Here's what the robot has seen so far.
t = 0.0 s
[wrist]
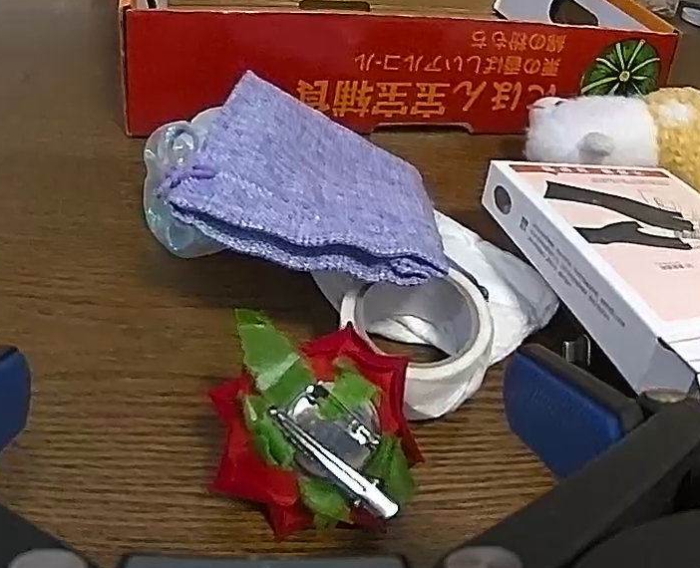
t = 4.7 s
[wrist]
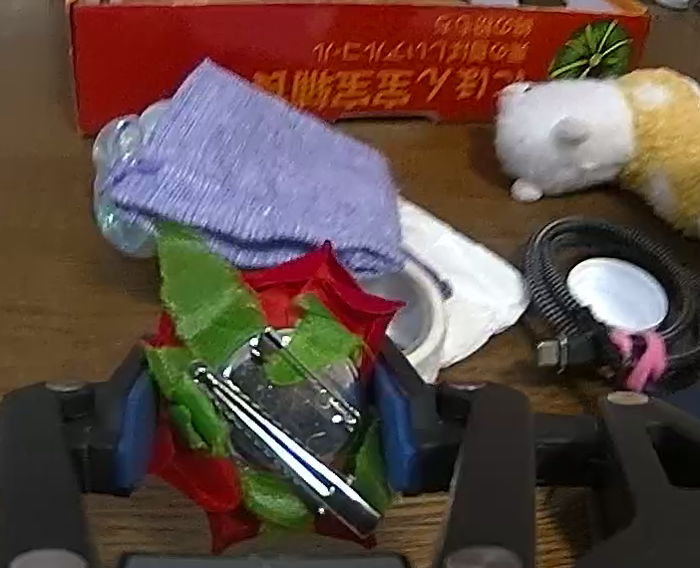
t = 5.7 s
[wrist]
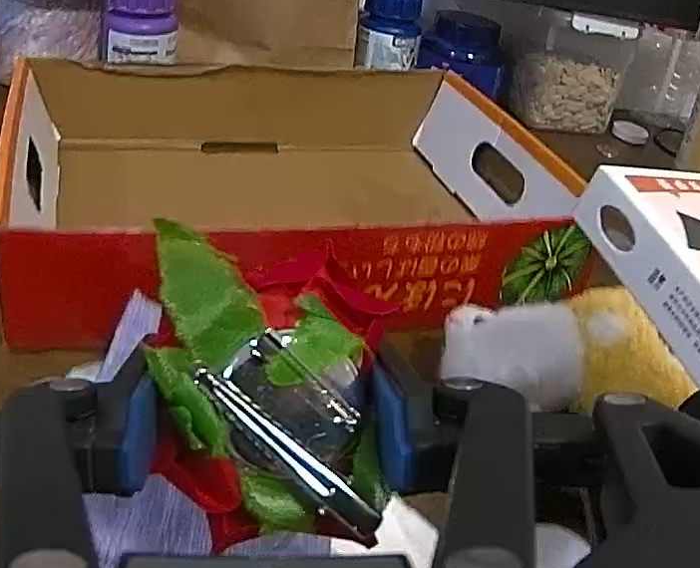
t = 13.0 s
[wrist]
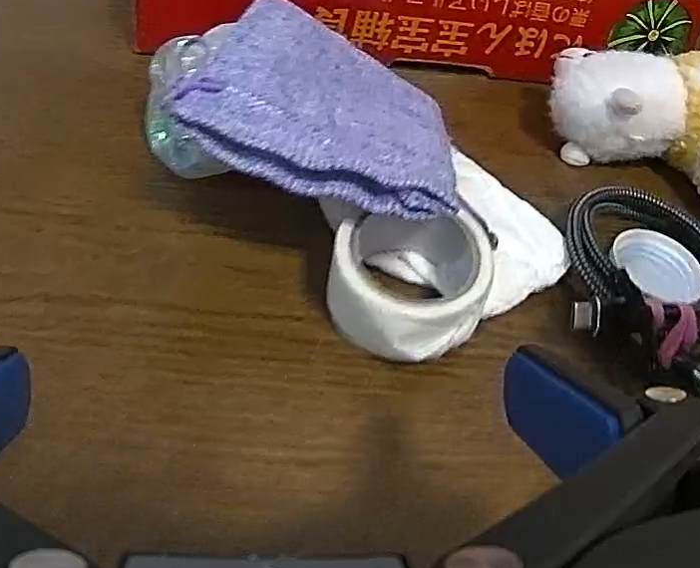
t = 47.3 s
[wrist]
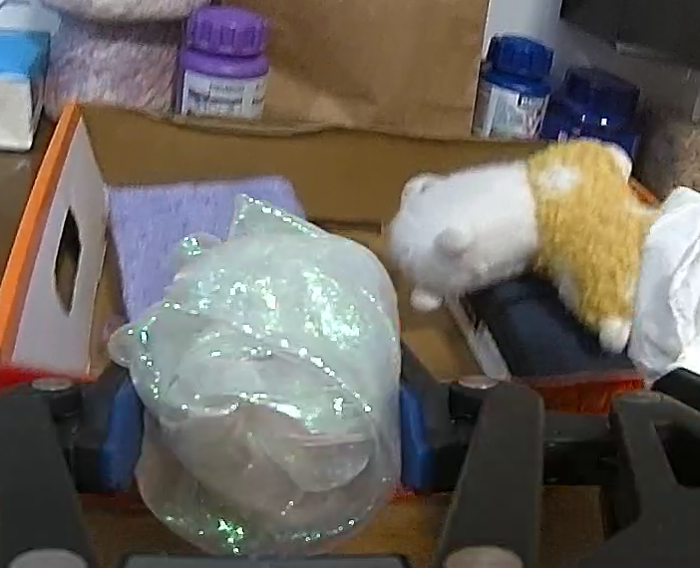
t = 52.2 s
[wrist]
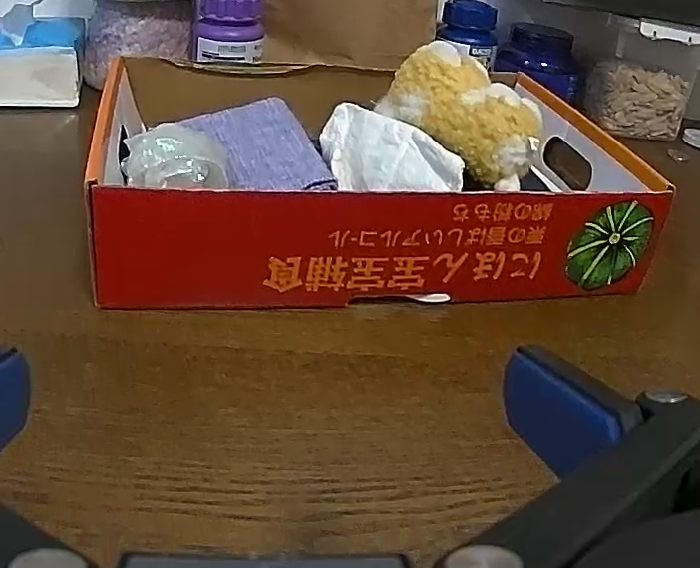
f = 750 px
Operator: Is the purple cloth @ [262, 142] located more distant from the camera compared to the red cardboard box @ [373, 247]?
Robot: Yes
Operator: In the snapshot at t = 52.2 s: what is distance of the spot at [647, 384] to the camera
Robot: 14.6 in
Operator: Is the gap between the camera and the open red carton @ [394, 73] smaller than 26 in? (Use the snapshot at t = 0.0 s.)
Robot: Yes
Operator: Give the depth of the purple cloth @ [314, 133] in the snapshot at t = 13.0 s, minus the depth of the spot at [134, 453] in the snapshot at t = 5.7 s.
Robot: 4.9 in
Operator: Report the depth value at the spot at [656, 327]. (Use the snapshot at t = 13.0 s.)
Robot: 9.6 in
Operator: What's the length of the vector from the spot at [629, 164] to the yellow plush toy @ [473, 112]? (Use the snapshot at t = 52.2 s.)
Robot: 4.8 in
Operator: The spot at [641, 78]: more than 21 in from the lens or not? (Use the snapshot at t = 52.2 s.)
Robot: Yes
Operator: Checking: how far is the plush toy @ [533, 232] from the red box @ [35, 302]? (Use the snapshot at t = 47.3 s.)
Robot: 8.3 in
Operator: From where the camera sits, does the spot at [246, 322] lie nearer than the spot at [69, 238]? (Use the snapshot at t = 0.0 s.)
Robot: Yes
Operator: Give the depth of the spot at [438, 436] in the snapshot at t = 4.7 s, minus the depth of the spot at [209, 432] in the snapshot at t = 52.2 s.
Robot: -7.9 in
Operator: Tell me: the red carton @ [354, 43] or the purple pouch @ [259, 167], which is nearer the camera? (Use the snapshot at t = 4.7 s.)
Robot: The purple pouch
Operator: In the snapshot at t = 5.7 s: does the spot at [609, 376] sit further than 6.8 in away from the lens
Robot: Yes
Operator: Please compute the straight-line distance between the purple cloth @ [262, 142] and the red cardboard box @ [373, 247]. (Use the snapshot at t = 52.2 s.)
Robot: 5.4 in
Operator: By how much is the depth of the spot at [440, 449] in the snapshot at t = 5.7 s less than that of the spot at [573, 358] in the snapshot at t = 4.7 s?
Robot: 5.3 in
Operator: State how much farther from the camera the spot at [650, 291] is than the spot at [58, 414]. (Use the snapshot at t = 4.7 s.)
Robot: 7.4 in
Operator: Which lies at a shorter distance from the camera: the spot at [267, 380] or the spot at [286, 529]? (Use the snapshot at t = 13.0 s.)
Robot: The spot at [286, 529]
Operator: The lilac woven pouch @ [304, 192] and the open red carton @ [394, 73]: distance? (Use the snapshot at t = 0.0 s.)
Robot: 5.7 in
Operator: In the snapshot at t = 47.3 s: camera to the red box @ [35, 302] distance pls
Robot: 10.1 in
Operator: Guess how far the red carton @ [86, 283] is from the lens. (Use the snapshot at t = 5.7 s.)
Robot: 12.6 in
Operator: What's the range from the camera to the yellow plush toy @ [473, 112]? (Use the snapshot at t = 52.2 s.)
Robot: 16.2 in
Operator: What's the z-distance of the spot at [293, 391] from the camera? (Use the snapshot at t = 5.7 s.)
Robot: 5.0 in
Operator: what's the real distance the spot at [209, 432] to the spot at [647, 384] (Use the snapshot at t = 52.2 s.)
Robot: 8.8 in
